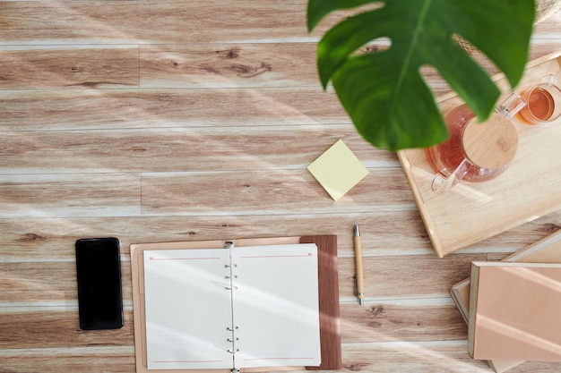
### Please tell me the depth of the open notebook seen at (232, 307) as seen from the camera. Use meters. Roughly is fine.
1.37 m.

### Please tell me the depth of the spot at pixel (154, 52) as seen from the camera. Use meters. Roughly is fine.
1.39 m.

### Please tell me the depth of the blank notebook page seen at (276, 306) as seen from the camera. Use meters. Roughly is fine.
1.37 m.

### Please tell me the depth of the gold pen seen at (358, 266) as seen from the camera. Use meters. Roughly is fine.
1.38 m.

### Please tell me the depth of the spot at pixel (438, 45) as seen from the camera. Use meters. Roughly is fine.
0.93 m.

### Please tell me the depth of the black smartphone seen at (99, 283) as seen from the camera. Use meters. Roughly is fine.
1.38 m.

